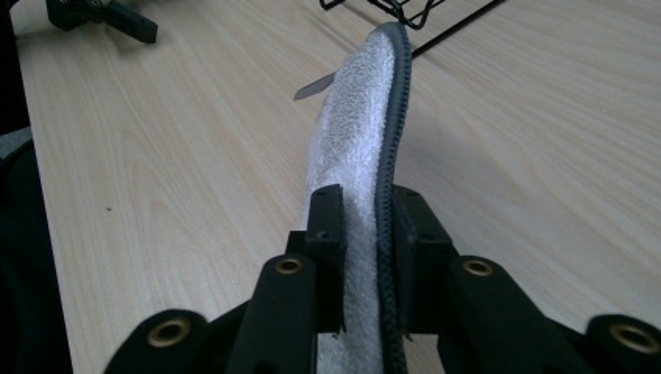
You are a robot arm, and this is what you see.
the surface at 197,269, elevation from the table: 0.0 centimetres
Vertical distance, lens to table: 17.1 centimetres
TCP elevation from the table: 7.2 centimetres
